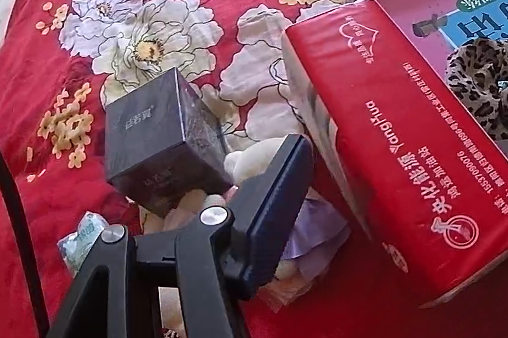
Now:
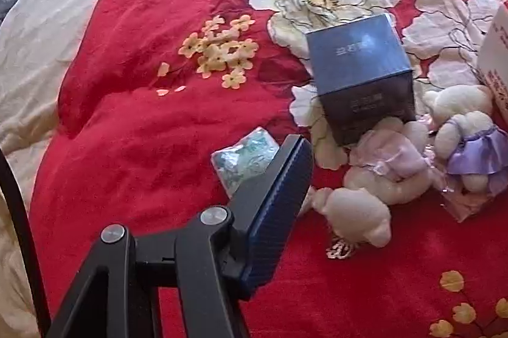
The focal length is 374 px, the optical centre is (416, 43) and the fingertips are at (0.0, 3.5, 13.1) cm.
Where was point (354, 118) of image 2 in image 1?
[162, 194]
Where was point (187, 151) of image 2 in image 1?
[49, 238]
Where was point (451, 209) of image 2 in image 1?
[265, 297]
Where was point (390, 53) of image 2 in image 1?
[171, 119]
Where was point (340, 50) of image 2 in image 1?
[128, 122]
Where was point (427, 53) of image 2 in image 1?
[245, 97]
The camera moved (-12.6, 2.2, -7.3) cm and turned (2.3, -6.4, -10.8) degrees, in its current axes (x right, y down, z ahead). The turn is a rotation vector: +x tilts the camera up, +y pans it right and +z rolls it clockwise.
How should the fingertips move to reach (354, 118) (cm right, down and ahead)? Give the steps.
In image 1: (162, 194)
Lens distortion: too large to triangulate
Depth ≈ 28.9 cm
Right of the camera ≈ -4.9 cm
Down from the camera ≈ 6.0 cm
From the fingertips = (right, down, depth) − fingertips = (-4.9, 6.0, 28.9) − (0.0, 3.5, 13.1) = (-4.9, 2.5, 15.8) cm
If I closed now, would that point be between the fingertips? no
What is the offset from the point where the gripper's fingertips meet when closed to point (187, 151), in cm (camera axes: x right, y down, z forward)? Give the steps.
In image 1: (49, 238)
Lens distortion: too large to triangulate
Depth ≈ 26.8 cm
Right of the camera ≈ -19.8 cm
Down from the camera ≈ 9.3 cm
From the fingertips = (right, down, depth) − fingertips = (-19.8, 9.3, 26.8) − (0.0, 3.5, 13.1) = (-19.8, 5.8, 13.7) cm
If I closed now, would that point be between the fingertips? no
